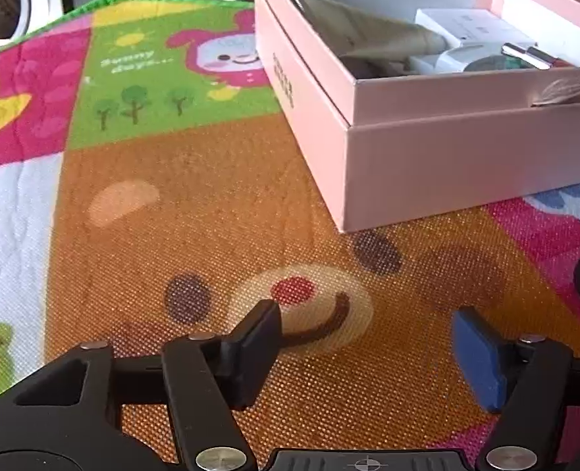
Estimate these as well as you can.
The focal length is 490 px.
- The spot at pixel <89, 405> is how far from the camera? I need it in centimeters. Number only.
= 7.7
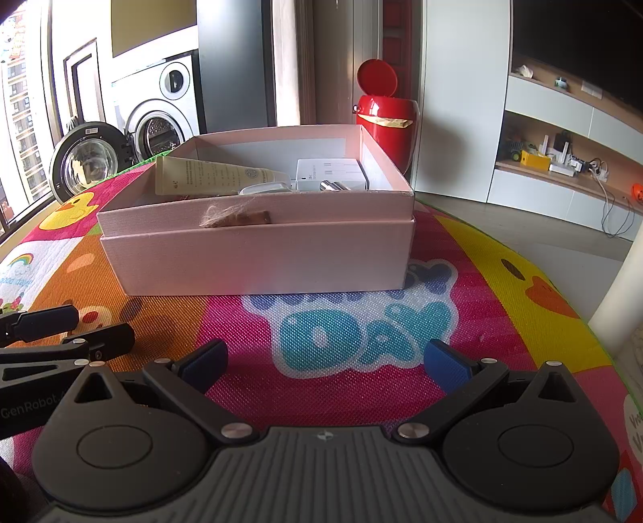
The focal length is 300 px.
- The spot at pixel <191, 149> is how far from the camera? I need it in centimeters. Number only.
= 29.3
